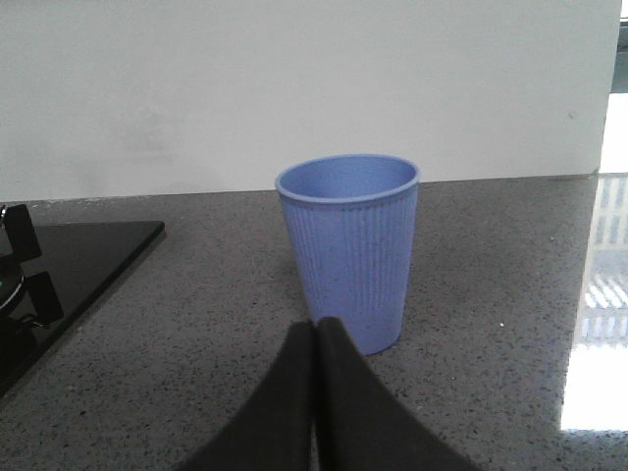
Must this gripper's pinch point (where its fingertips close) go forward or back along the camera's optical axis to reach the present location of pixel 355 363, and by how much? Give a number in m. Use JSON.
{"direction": "back", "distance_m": 0.027}

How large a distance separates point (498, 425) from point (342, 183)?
0.161 m

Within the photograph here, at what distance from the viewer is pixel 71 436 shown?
0.833 ft

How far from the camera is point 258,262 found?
41.6 centimetres

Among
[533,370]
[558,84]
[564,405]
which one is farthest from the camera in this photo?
[558,84]

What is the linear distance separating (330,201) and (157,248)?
0.279 meters

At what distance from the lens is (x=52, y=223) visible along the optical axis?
1.770 ft

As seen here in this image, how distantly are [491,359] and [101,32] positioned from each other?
0.515 metres

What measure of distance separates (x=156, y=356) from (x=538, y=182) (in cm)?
41.8

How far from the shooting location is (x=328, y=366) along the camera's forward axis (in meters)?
0.090

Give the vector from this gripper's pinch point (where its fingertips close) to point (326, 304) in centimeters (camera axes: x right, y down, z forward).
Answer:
(0.4, 1.3, 15.5)

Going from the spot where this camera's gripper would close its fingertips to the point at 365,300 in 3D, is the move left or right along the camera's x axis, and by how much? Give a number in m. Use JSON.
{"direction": "right", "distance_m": 0.026}

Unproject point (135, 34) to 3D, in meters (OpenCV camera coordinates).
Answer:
(-0.200, -0.210, 0.532)

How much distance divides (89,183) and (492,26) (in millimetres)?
499

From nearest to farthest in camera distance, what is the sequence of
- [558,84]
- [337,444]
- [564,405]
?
1. [337,444]
2. [564,405]
3. [558,84]

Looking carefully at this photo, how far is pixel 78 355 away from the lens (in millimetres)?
317

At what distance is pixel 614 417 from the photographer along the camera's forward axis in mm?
234

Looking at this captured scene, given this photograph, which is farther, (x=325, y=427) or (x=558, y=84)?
(x=558, y=84)

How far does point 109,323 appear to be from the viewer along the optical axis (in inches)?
13.71

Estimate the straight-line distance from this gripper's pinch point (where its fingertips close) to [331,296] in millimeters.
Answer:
150

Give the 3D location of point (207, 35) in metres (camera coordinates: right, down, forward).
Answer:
(-0.120, -0.206, 0.524)

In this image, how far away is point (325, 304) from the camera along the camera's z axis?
273 mm

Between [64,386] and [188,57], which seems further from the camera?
[188,57]

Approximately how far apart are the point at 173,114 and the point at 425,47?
290mm

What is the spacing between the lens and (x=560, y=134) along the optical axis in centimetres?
51.0

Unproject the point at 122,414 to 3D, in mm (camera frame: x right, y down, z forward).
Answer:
(-107, 103, 265)

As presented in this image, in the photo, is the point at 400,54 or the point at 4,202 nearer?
the point at 400,54
